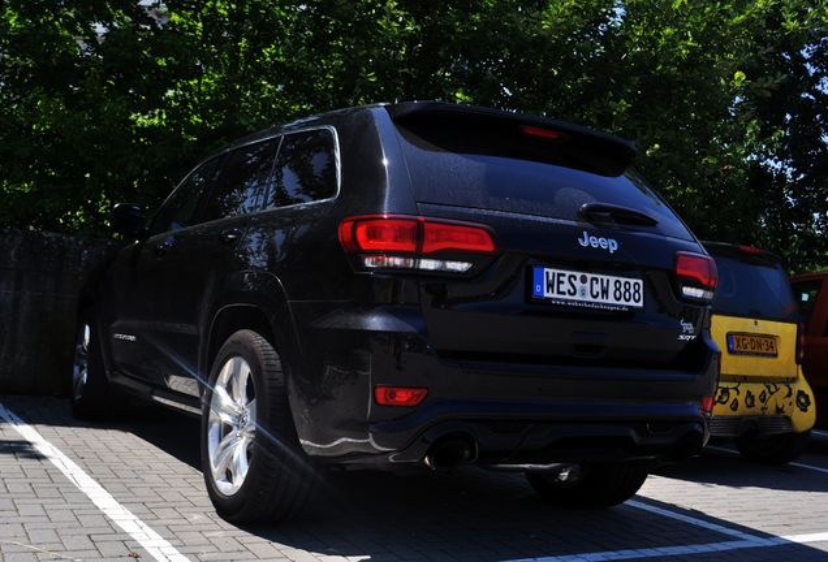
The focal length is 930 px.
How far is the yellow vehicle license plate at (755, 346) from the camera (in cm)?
683.6
